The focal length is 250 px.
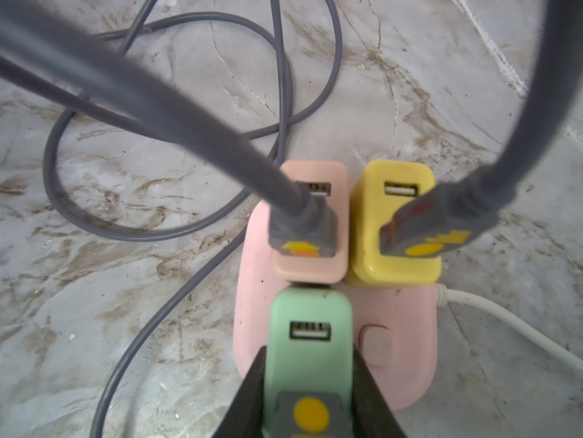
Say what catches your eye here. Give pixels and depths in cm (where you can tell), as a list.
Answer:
- yellow charger (394,169): 8.0 cm
- white cord (531,333)
- pink charger (343,227)
- grey USB plug (310,415): 6.2 cm
- pink power strip (398,322): 10.2 cm
- green charger (310,306): 7.2 cm

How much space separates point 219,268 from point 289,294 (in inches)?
3.61

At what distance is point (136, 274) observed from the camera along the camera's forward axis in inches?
6.19

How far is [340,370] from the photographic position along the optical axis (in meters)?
0.068

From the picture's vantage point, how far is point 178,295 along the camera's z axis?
15.0cm

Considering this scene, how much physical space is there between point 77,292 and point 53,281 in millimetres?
17

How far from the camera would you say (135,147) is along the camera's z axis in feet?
0.589

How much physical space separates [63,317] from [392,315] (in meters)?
0.185

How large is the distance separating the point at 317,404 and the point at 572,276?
181 mm

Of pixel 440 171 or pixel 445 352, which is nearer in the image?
pixel 445 352

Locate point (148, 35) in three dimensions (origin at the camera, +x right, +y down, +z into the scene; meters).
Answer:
(-0.114, -0.138, 0.205)

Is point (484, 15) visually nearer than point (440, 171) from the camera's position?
No

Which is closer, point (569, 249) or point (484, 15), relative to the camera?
point (569, 249)

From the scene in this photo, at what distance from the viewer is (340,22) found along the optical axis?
19.7 centimetres

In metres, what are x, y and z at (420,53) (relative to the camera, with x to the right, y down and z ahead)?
(0.102, -0.120, 0.185)

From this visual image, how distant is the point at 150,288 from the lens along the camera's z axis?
154 millimetres

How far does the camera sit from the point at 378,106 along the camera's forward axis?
17.5 centimetres

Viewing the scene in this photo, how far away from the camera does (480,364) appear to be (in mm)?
131
